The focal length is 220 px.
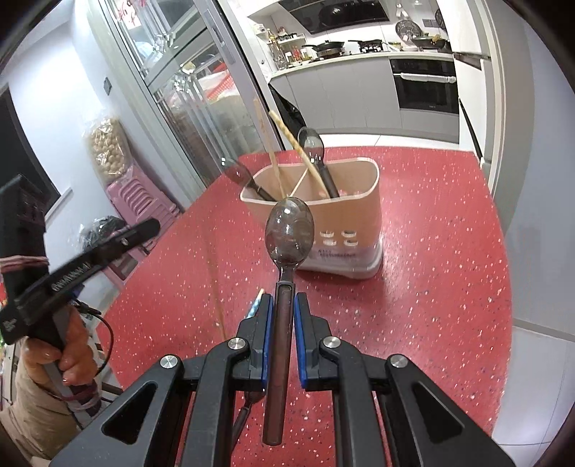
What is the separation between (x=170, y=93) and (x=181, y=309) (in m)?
0.956

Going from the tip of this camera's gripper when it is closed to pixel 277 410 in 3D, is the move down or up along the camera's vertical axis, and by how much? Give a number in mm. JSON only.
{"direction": "down", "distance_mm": 35}

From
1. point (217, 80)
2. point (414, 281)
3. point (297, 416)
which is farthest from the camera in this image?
point (217, 80)

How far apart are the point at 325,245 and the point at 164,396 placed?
0.227m

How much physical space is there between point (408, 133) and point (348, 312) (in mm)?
1932

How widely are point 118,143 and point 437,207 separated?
166.2 cm

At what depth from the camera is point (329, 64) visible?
1.399 meters

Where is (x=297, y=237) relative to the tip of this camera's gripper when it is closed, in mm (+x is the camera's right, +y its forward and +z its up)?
(9, 10, 42)

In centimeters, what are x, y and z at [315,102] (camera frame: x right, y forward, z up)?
(33.4, 180.7, 138.8)

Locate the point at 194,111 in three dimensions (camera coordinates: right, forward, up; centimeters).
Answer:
(-36.9, 76.5, 56.9)

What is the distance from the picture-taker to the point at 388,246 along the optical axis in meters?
0.291

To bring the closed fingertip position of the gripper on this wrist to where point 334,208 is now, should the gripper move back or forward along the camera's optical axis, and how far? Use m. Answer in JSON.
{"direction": "forward", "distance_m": 0.072}

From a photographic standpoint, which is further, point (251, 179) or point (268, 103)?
point (268, 103)

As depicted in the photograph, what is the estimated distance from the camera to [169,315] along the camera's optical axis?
0.349 m

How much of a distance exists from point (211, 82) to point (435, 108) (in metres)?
1.625

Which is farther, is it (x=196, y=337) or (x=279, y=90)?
(x=279, y=90)

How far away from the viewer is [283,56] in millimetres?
1739

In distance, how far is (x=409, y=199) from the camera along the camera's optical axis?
0.335 meters

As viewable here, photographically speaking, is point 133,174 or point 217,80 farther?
point 133,174

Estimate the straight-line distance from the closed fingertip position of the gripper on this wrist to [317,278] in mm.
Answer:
179

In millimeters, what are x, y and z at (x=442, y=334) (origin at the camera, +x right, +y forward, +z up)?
(180, 183, -99)

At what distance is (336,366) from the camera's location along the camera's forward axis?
0.070 meters

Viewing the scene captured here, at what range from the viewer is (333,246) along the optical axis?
0.813 ft

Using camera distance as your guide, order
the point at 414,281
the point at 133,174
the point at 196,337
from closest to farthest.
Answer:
the point at 414,281 → the point at 196,337 → the point at 133,174

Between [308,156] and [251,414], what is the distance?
319 mm

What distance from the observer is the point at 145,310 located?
1.259 ft

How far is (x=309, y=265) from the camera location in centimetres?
29.9
